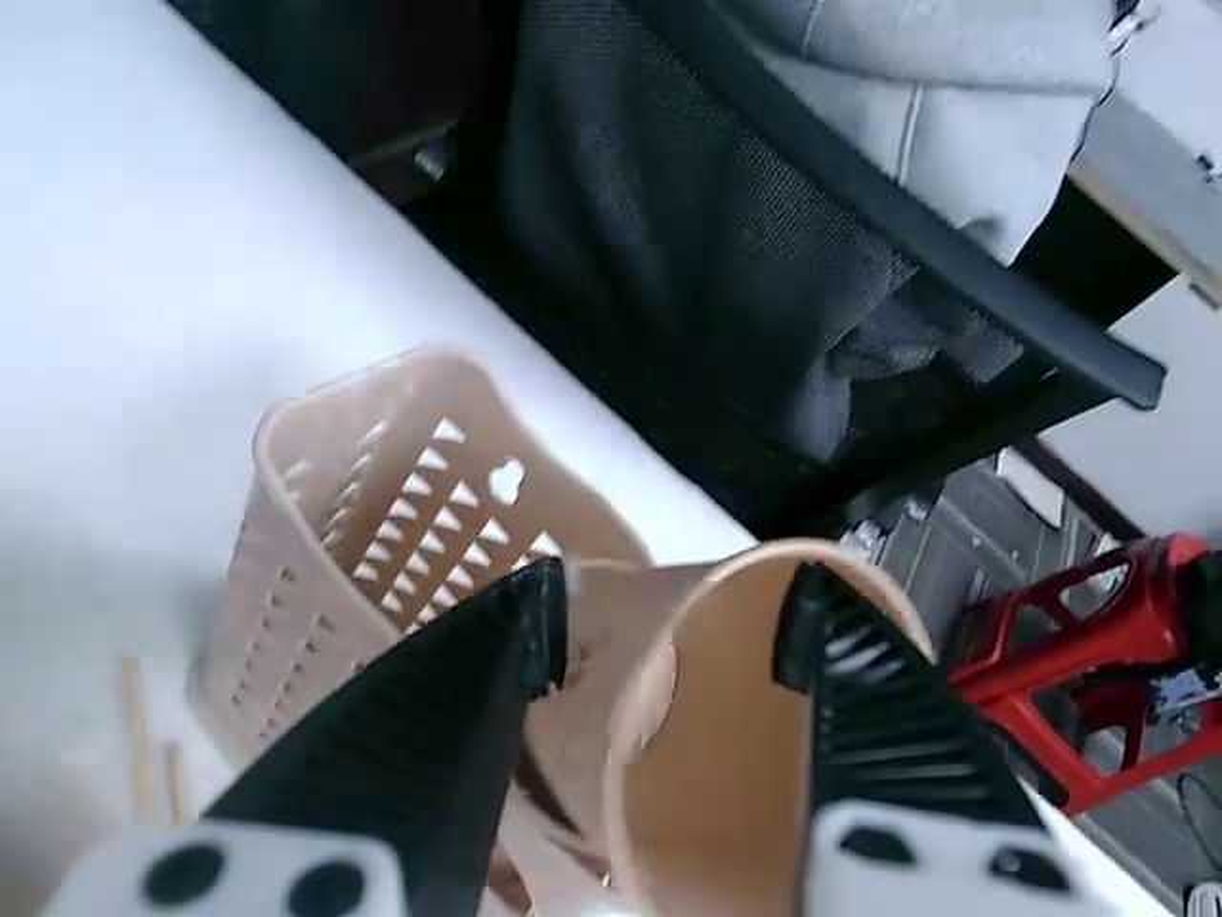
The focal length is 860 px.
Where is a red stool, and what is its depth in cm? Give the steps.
Location: (1138, 629)
Endpoints: (1062, 572), (1146, 782)
Apparent size = √((1146 − 1062)² + (782 − 572)²) = 226 px
True size ≈ 37.9 cm
Distance = focal length × true size / apparent size = 860 × 37.9 / 226 = 144.2 cm
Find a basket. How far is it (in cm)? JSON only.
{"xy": [401, 491], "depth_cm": 30.2}
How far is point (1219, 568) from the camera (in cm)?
128.9
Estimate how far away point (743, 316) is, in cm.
59.0
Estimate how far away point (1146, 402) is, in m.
0.425
